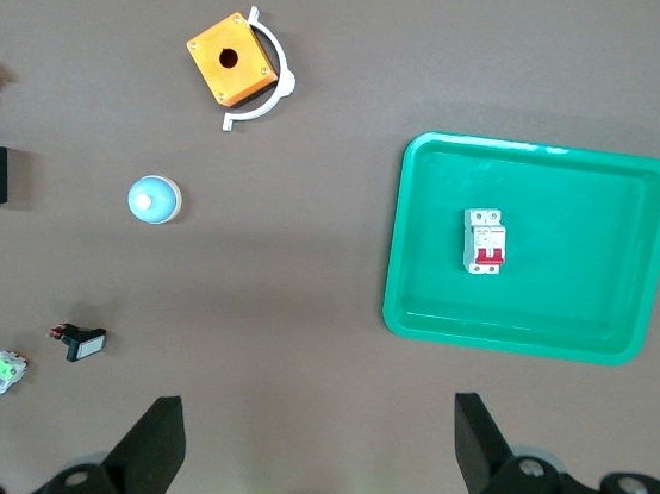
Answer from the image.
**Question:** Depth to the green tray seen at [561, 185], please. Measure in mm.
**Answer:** Roughly 565 mm.

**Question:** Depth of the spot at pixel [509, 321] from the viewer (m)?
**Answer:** That's 0.603 m.

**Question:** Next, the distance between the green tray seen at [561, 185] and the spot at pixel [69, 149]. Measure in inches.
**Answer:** Roughly 25.3 in.

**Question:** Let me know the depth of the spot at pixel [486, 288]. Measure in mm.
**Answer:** The camera is 598 mm from the spot at pixel [486, 288].

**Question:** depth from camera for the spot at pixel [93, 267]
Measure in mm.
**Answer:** About 649 mm.

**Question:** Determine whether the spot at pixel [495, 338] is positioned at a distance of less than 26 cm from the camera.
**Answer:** No.

